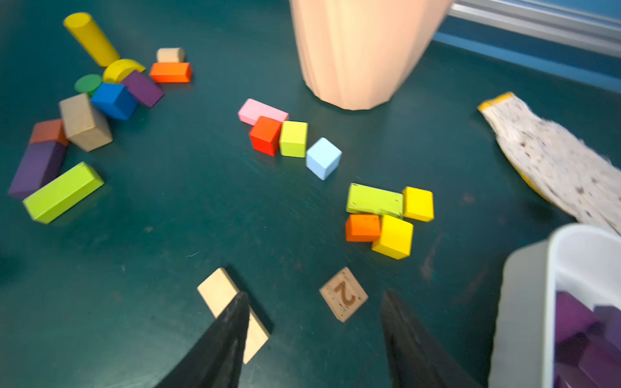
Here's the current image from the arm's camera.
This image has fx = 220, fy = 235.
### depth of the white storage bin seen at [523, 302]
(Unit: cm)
19cm or so.

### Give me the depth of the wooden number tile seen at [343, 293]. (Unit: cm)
The camera is 19cm from the wooden number tile seen at [343, 293].

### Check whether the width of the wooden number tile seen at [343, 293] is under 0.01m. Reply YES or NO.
NO.

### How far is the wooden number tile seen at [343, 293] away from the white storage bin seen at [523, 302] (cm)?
That's roughly 15cm.

